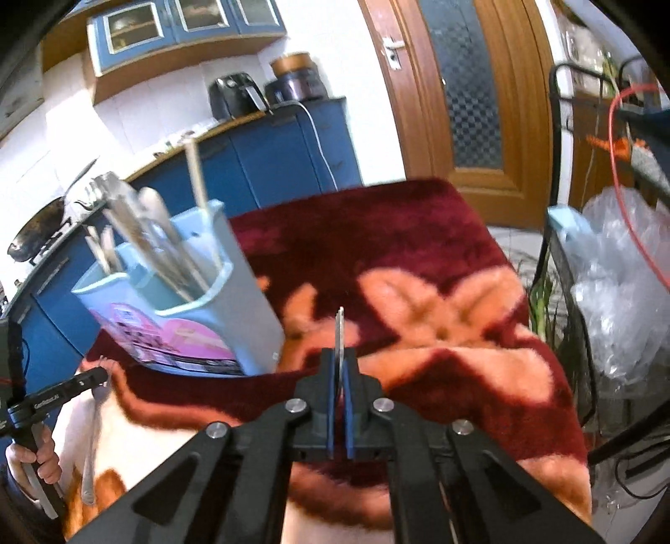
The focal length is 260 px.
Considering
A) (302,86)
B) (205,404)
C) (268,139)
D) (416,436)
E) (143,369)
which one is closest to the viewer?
(416,436)

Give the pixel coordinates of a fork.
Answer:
[341,334]

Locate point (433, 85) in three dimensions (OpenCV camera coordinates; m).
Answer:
(0.439, -0.923, 0.814)

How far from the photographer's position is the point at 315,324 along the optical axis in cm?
20.6

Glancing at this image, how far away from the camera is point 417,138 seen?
104.5 cm

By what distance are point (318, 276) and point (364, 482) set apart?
17.9cm

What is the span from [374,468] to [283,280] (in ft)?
0.625

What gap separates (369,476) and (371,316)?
117mm

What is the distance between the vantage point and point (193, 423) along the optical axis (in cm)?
14.9

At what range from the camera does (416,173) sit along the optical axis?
1184 millimetres

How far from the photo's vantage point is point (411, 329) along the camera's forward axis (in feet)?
0.589

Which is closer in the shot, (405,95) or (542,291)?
(542,291)

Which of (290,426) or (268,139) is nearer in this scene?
(290,426)

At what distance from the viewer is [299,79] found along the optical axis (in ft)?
3.158

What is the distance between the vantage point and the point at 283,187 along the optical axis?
101.5cm

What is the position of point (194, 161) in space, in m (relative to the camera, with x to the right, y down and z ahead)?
(-0.093, -0.085, 0.136)

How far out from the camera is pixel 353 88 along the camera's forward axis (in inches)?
42.09

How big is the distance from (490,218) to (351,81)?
1046 mm
